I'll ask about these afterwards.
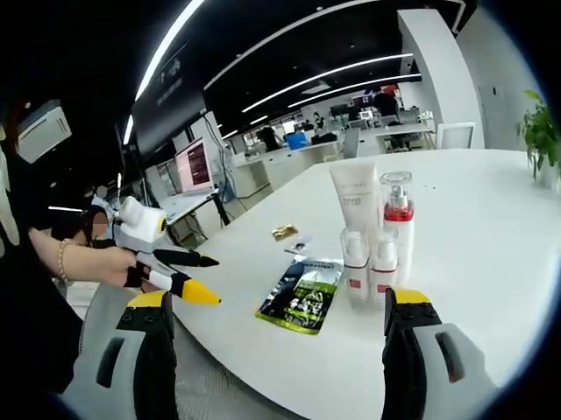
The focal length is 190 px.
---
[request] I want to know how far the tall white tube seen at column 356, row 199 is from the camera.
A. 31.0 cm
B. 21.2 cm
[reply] B
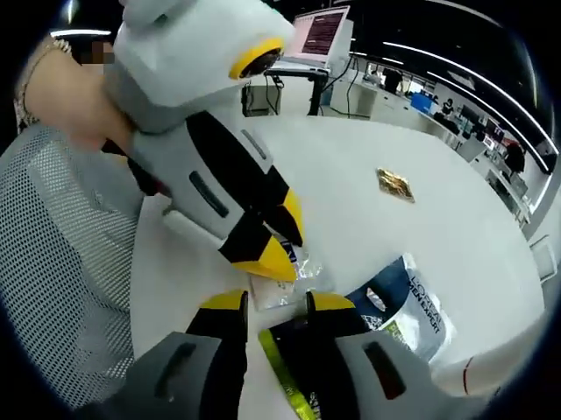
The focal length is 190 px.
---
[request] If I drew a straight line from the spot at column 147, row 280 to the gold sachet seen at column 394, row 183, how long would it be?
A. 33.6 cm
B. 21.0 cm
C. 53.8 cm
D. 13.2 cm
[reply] A
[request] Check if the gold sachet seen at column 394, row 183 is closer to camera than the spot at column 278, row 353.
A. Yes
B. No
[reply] B
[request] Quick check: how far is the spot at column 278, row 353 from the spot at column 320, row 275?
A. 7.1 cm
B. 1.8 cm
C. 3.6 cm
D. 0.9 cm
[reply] A
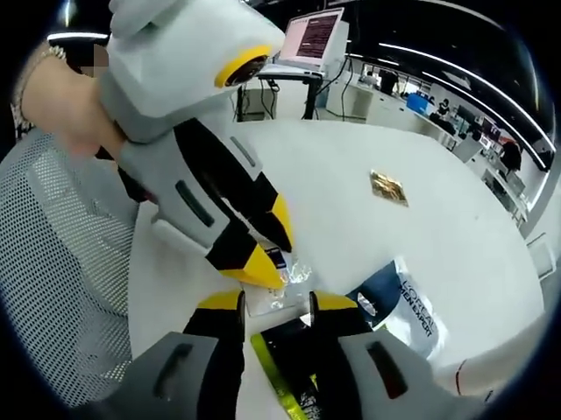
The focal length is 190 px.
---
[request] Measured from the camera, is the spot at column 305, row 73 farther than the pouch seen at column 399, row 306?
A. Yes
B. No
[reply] A
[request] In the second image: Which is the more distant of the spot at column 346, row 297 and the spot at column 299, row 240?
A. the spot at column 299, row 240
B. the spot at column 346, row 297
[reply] A
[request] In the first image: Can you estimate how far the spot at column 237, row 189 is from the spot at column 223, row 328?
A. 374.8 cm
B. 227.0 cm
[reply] A
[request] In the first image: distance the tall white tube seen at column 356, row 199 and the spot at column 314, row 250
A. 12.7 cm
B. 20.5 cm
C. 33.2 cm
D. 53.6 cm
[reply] B
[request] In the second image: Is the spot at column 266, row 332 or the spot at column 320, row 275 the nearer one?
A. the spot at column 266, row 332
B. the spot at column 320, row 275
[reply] A
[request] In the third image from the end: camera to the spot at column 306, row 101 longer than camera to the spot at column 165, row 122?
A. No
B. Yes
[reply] B
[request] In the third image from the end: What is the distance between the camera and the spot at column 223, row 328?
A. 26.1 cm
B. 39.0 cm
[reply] A
